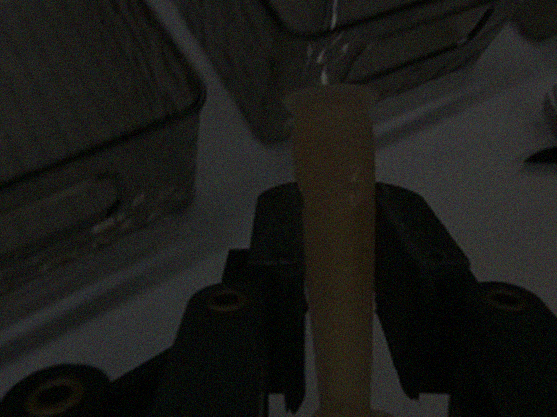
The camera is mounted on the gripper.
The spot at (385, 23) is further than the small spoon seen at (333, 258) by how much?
~9.6 centimetres
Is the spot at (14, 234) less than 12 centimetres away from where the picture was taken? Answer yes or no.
no
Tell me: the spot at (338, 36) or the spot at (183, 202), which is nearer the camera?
the spot at (338, 36)
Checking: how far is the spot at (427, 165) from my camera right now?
~24.6 centimetres
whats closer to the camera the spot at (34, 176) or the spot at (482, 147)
the spot at (34, 176)
